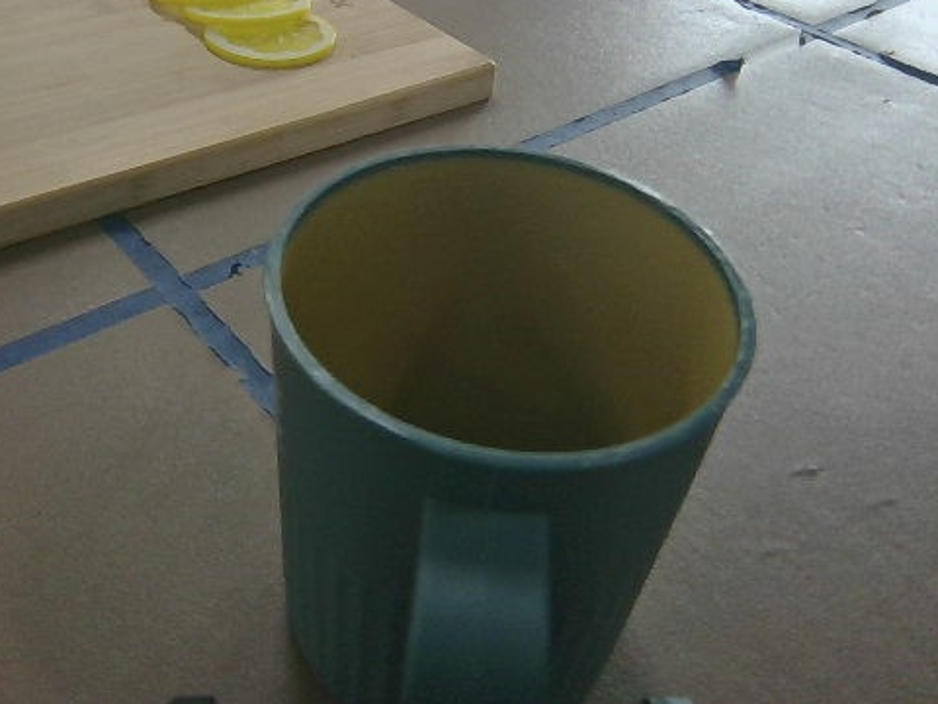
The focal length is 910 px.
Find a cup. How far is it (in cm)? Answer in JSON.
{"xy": [512, 343], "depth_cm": 20.5}
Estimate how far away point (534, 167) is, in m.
0.184
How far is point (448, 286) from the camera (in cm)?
19.9
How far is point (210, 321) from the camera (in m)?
0.282
